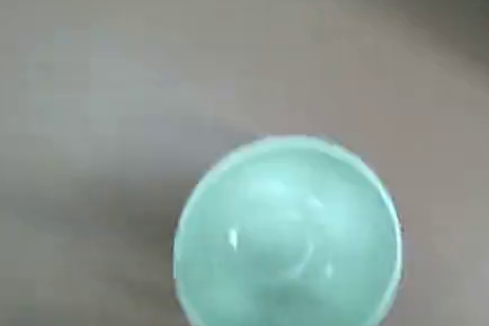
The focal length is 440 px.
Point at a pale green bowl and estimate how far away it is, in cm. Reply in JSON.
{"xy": [287, 249], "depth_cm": 26.8}
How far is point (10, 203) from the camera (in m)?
0.239
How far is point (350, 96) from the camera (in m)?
0.276
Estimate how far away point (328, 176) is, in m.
0.246
